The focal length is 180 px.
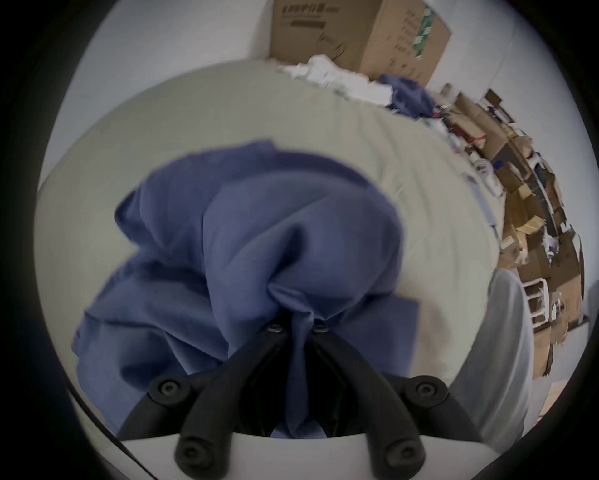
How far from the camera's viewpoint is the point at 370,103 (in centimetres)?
34.5

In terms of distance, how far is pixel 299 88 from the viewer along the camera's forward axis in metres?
0.333

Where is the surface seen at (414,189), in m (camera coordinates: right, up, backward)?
(0.169, 0.075, -0.220)

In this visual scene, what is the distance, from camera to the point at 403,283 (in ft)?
0.513

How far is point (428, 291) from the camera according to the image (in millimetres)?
156

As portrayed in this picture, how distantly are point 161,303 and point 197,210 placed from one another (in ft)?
0.291

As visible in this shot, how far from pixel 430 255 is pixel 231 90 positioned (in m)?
0.505

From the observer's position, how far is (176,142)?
0.661ft

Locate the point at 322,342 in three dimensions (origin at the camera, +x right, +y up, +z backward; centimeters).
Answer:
(1.0, -4.8, -7.3)

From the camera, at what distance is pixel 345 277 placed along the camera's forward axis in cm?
11.1

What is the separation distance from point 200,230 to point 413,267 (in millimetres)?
215

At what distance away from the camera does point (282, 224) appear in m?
0.114

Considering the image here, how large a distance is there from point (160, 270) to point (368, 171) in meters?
0.267

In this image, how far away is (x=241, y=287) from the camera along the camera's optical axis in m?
0.104

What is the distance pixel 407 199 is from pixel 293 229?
0.184 metres

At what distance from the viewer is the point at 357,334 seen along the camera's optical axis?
0.117 m

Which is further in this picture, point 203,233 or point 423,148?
point 423,148

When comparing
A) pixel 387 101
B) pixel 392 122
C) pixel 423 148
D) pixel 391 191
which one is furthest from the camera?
pixel 387 101

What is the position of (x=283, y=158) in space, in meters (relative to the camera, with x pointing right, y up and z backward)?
(-0.018, 0.091, -0.182)

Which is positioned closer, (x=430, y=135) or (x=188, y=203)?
(x=188, y=203)

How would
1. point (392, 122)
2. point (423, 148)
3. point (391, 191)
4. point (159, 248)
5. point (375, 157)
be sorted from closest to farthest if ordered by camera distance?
point (159, 248) → point (391, 191) → point (375, 157) → point (423, 148) → point (392, 122)

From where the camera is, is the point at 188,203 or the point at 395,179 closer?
the point at 188,203

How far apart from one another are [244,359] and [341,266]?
0.257 feet
